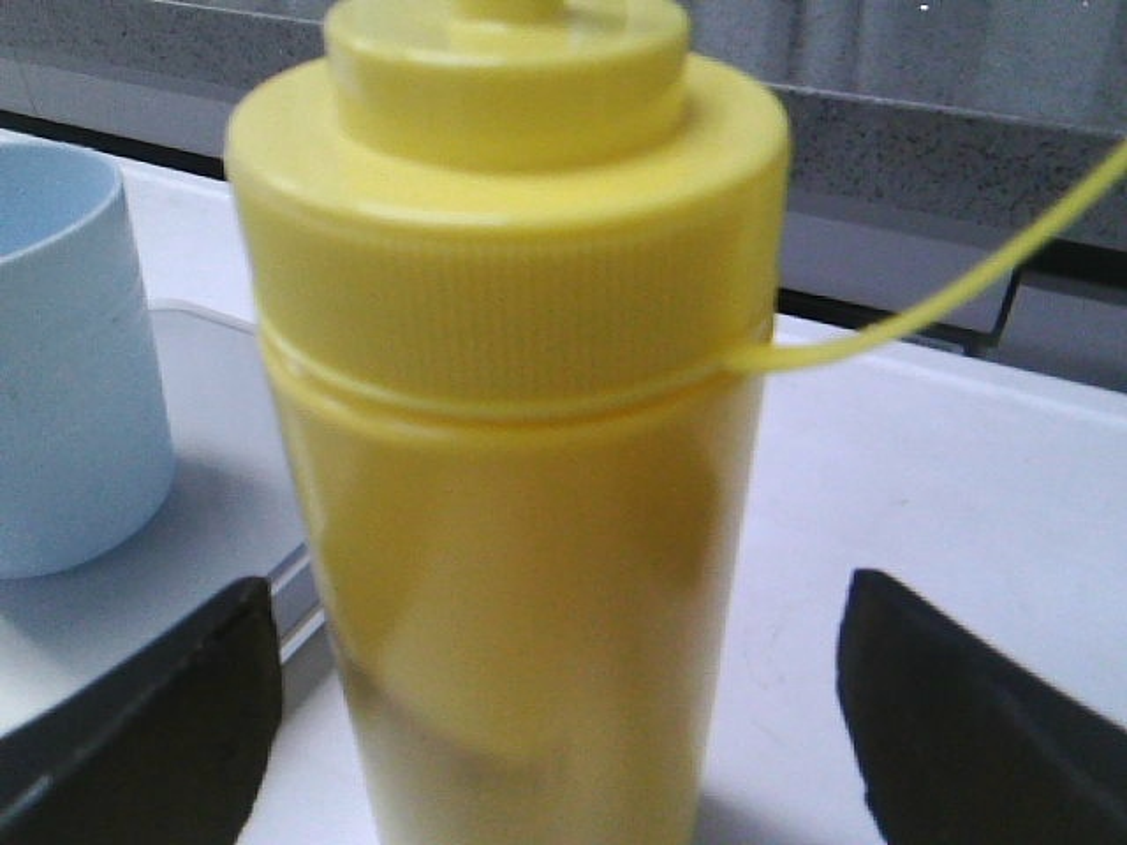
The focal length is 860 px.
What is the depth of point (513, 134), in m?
0.081
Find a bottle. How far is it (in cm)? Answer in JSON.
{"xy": [511, 203], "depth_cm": 7.8}
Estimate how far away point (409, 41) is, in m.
0.083
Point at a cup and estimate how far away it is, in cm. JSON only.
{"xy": [88, 462], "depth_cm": 19.6}
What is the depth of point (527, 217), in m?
0.078
